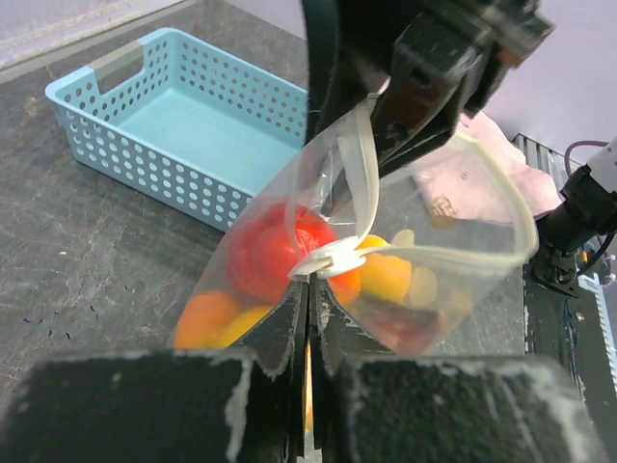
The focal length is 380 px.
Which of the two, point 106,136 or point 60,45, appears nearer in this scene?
point 106,136

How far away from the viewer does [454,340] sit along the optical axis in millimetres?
411

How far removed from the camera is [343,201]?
0.622 ft

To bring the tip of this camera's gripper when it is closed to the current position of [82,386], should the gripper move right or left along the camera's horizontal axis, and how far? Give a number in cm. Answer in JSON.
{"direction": "left", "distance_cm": 1.7}

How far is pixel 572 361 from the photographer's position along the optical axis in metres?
0.440

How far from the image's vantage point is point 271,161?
503 millimetres

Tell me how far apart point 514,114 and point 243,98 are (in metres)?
0.574

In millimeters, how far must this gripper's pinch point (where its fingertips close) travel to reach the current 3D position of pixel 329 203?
57

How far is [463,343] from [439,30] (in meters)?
0.377

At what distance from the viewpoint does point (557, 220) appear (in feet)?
1.748

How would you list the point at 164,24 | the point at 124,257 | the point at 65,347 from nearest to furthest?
the point at 65,347 → the point at 124,257 → the point at 164,24

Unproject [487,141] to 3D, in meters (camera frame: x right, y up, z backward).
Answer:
(0.318, 0.165, -0.689)

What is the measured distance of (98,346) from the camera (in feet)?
0.993

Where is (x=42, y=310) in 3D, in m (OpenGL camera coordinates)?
(-0.224, -0.066, -0.307)

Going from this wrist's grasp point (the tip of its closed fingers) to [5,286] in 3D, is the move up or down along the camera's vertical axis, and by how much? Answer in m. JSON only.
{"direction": "down", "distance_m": 0.028}

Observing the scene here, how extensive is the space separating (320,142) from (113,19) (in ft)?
2.024

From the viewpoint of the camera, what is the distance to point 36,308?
30.6cm

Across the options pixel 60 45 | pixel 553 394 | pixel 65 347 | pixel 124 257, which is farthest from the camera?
pixel 60 45

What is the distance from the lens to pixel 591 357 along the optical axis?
0.452m

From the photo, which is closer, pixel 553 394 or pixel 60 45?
pixel 553 394

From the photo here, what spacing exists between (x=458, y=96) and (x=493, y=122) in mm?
723

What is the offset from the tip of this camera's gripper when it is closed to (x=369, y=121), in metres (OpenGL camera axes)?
(0.026, 0.066, -0.011)

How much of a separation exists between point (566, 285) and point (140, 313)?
536 millimetres

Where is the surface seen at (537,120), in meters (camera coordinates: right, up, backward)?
(0.456, 0.226, -0.763)

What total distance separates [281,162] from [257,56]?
11.10 inches

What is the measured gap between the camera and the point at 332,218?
199 mm

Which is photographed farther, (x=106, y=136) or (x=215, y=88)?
(x=215, y=88)
